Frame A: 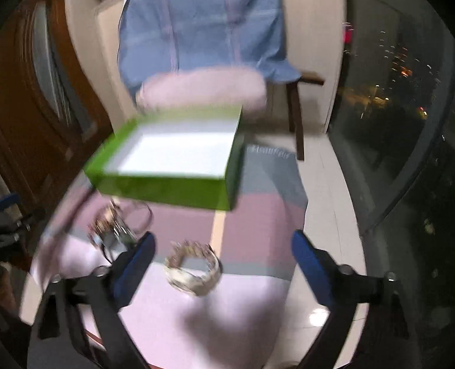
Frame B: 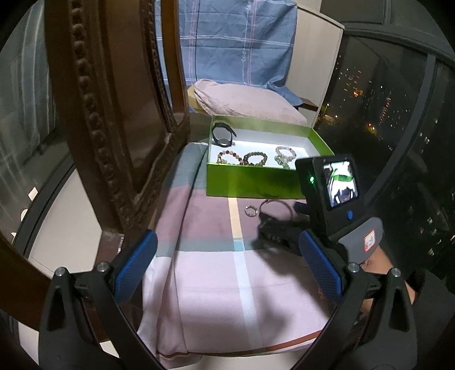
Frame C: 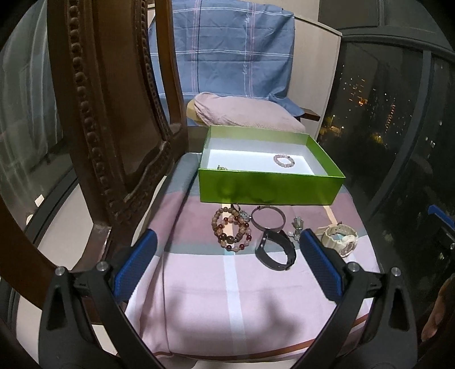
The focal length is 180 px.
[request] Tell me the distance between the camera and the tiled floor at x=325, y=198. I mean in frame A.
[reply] Depth: 772 millimeters.
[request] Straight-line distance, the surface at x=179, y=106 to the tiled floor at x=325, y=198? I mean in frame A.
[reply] About 732 millimeters apart.
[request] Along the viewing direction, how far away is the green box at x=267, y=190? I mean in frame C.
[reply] The camera is 294 millimeters from the green box at x=267, y=190.
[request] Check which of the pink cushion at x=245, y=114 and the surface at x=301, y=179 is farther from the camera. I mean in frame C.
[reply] The pink cushion at x=245, y=114 is the more distant one.
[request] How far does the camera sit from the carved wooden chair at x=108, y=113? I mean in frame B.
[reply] 108 millimeters from the camera.
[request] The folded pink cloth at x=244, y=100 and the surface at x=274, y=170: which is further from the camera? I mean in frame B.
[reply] It would be the folded pink cloth at x=244, y=100.
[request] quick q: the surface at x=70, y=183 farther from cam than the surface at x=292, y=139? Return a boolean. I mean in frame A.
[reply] false
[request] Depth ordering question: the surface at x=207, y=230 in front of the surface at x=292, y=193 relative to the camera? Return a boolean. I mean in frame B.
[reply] true
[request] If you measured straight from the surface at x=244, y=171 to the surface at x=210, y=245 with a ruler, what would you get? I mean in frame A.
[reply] My estimate is 137 millimeters.
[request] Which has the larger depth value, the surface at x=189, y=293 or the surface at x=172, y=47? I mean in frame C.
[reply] Looks like the surface at x=172, y=47.
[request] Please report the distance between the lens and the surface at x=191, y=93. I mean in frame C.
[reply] The surface at x=191, y=93 sits about 857 millimeters away.
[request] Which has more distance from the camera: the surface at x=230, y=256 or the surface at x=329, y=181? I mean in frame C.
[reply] That would be the surface at x=329, y=181.
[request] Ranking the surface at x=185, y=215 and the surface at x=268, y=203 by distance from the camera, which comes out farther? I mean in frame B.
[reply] My answer is the surface at x=268, y=203.
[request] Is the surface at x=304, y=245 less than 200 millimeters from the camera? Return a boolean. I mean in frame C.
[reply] true
